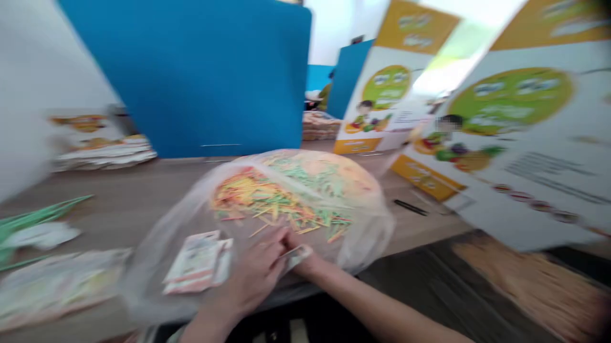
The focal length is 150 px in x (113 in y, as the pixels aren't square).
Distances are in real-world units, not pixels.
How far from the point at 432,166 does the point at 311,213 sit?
0.487 meters

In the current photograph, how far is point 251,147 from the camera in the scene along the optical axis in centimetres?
66.1

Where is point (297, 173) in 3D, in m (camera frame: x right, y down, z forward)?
(-0.010, 0.009, 0.491)

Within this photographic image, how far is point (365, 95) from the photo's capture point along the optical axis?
21.72 inches

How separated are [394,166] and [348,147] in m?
0.243

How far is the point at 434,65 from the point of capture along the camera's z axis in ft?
4.087

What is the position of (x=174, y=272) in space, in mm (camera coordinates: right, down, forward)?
(-245, 261, 287)

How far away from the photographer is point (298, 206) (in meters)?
0.442

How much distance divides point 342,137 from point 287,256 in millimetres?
638

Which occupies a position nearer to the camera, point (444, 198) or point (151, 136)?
point (444, 198)

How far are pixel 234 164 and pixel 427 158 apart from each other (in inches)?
27.00

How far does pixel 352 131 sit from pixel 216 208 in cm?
66.6

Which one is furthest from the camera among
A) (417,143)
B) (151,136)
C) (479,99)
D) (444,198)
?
(151,136)

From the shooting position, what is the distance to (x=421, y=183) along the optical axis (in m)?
0.578

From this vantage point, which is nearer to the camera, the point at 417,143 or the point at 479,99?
the point at 479,99

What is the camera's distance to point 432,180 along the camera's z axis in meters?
0.549

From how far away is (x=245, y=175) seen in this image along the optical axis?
0.494 metres

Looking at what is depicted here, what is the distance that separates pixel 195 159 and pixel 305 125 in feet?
1.907

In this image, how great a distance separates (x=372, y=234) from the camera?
0.375 m

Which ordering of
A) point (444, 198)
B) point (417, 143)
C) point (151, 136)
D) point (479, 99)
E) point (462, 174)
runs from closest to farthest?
1. point (479, 99)
2. point (462, 174)
3. point (444, 198)
4. point (417, 143)
5. point (151, 136)

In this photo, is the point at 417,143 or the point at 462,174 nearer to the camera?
the point at 462,174

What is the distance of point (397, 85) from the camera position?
1.802ft

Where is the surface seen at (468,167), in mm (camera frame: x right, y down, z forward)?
(501, -15, 443)
